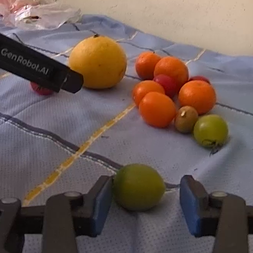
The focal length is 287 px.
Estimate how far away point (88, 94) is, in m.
0.291
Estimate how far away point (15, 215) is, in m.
0.077
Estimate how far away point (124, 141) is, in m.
0.225
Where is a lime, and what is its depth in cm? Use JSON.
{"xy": [138, 186], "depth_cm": 15.3}
